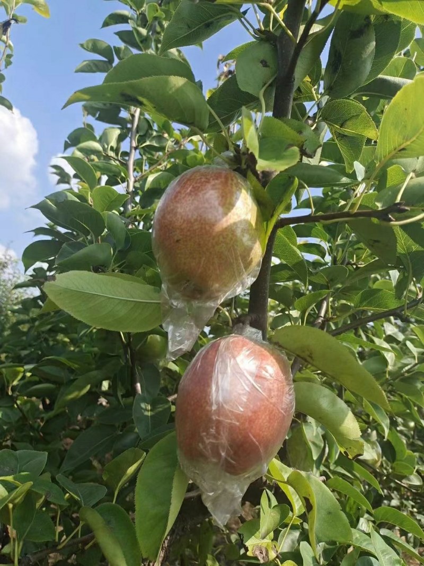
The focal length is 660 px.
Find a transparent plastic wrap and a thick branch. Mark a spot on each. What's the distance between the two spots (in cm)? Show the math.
Transparent plastic wrap: at (233, 417), depth ~ 44.8 cm
Thick branch: at (344, 216), depth ~ 49.6 cm
Offset in the image plane ~ 16.4 cm
Depth offset = 49.6 - 44.8 = 4.8 cm
Straight-line distance = sqrt(offset in the image plane**2 + depth offset**2) = sqrt(16.4**2 + 4.8**2) = 17.1 cm
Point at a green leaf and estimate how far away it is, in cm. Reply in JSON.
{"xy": [152, 98], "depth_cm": 47.7}
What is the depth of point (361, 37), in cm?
54.2
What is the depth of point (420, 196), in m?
0.504
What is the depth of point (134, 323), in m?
0.507
